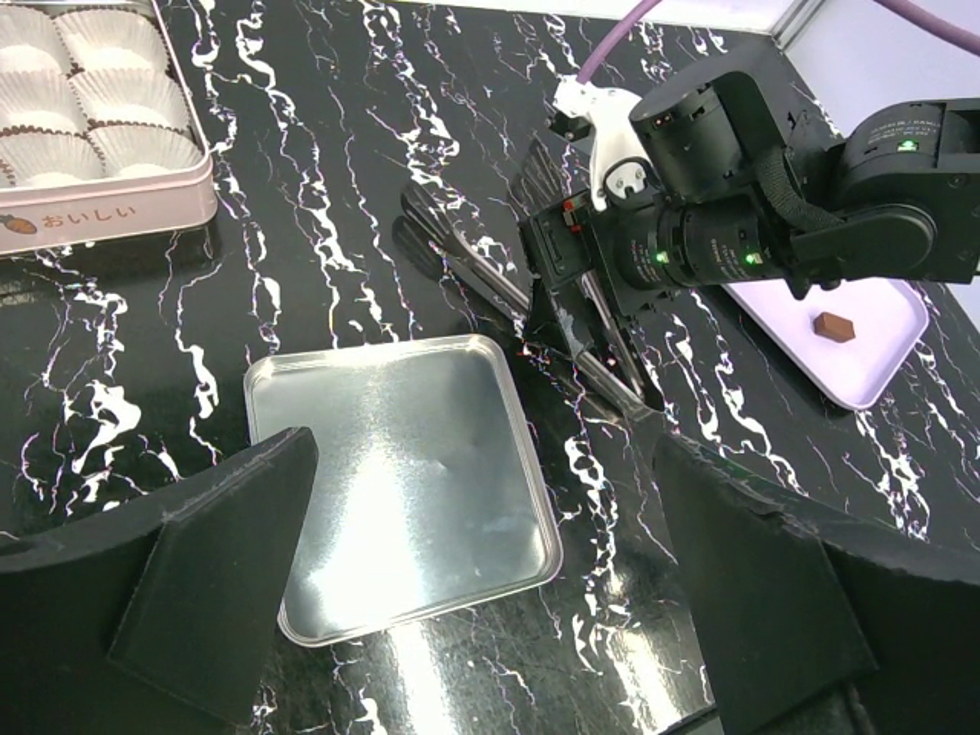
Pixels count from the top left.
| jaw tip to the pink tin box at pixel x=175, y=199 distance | 36 cm |
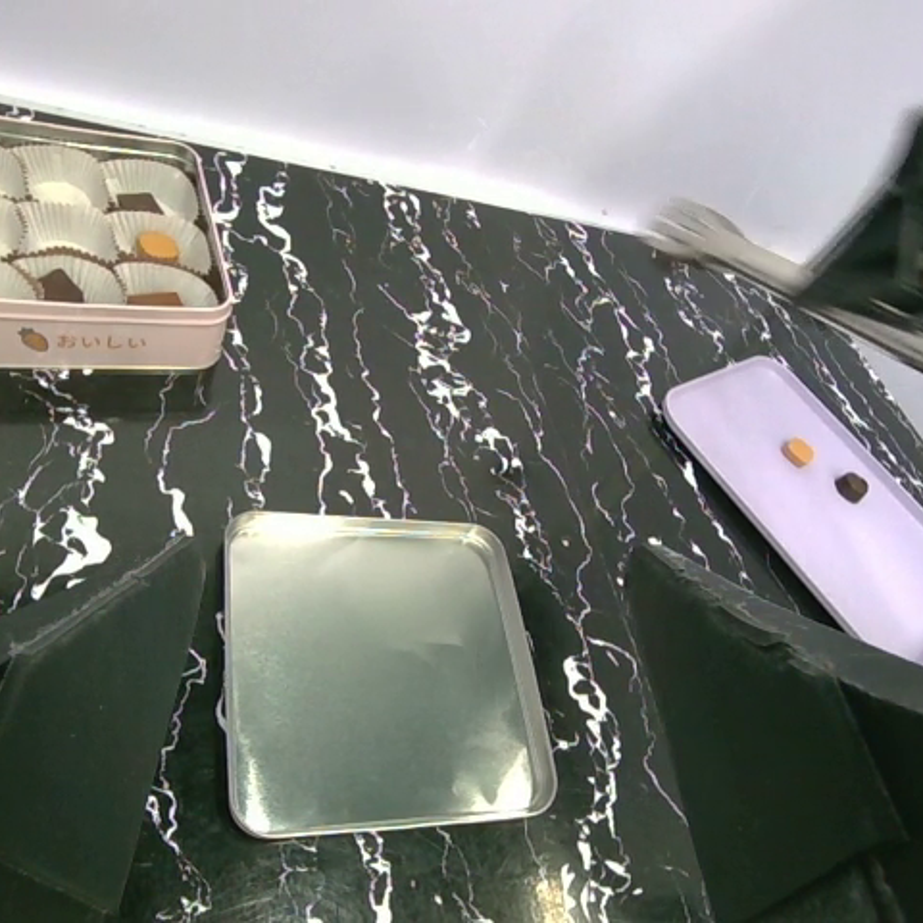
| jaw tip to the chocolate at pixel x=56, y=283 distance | 43 cm |
